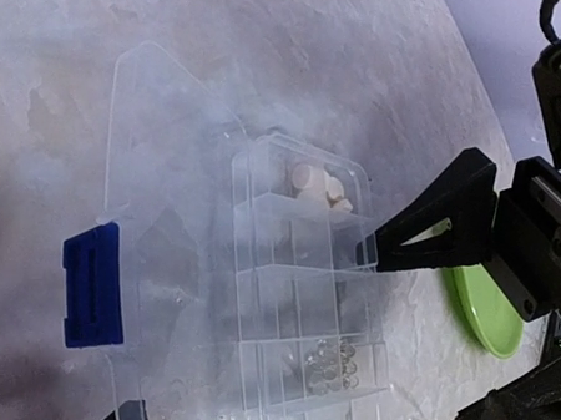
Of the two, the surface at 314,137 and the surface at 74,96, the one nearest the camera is the surface at 74,96.
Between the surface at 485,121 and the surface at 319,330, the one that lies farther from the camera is the surface at 485,121.
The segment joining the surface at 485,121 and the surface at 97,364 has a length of 47.8cm.
